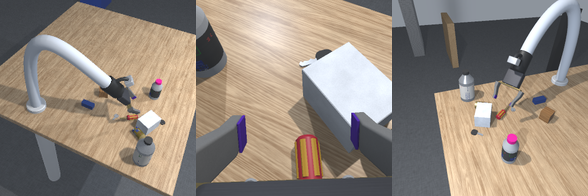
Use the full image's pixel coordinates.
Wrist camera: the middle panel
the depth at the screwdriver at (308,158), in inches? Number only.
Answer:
8.1
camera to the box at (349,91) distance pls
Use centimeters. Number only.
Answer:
19.5
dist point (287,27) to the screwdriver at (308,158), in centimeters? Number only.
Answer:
19.8
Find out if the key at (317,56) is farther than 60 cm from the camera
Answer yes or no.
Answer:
No
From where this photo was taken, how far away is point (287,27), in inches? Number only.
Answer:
12.4
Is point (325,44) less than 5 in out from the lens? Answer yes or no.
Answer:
No
